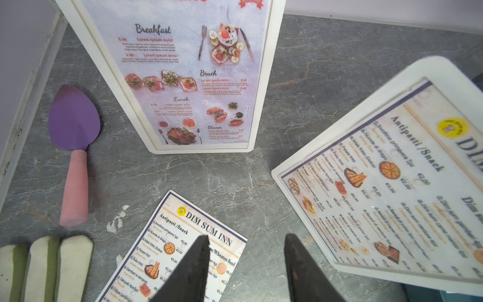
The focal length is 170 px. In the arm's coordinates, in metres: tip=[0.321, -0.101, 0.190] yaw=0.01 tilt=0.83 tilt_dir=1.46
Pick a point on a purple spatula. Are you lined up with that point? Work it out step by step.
Purple spatula: at (74, 117)
Spot straight below the gripper: (228, 225)
Gap right in the image ≈ -0.250 m
Gap up in the image ≈ 0.152 m
Image right, in the arm's axes = (cos(yaw), sin(yaw)) = (cos(0.01), sin(0.01)) = (1.000, 0.010)
Image up, in the arm's axes = (-sin(yaw), cos(yaw)) = (-0.010, 1.000)
Move = gap right · image right + gap up · image up = -0.250 · (1.000, 0.010) + 0.152 · (-0.010, 1.000) = (-0.252, 0.149) m
Target = tip + move = (0.321, -0.101) + (-0.252, 0.149) = (0.069, 0.048) m
Distance to move = √((-0.252)² + 0.149²) = 0.293 m
Lined up (within 0.02 m)? 0.293 ≥ 0.02, so no
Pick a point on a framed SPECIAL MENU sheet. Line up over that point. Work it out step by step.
Framed SPECIAL MENU sheet: at (188, 78)
Spot straight below the gripper: (228, 225)
Gap right in the image ≈ -0.052 m
Gap up in the image ≈ 0.140 m
Image right, in the arm's axes = (cos(yaw), sin(yaw)) = (cos(0.01), sin(0.01)) = (1.000, 0.010)
Image up, in the arm's axes = (-sin(yaw), cos(yaw)) = (-0.010, 1.000)
Move = gap right · image right + gap up · image up = -0.052 · (1.000, 0.010) + 0.140 · (-0.010, 1.000) = (-0.053, 0.139) m
Target = tip + move = (0.321, -0.101) + (-0.053, 0.139) = (0.268, 0.038) m
Distance to move = √((-0.053)² + 0.139²) = 0.149 m
Lined up to begin with (within 0.02 m)? 0.149 ≥ 0.02, so no
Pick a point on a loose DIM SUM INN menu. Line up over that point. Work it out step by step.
Loose DIM SUM INN menu: at (177, 251)
Spot straight below the gripper: (228, 225)
Gap right in the image ≈ -0.072 m
Gap up in the image ≈ -0.031 m
Image right, in the arm's axes = (cos(yaw), sin(yaw)) = (cos(0.01), sin(0.01)) = (1.000, 0.010)
Image up, in the arm's axes = (-sin(yaw), cos(yaw)) = (-0.010, 1.000)
Move = gap right · image right + gap up · image up = -0.072 · (1.000, 0.010) + (-0.031) · (-0.010, 1.000) = (-0.072, -0.032) m
Target = tip + move = (0.321, -0.101) + (-0.072, -0.032) = (0.249, -0.133) m
Distance to move = √((-0.072)² + (-0.032)²) = 0.079 m
Lined up to begin with (within 0.02 m)? 0.079 ≥ 0.02, so no
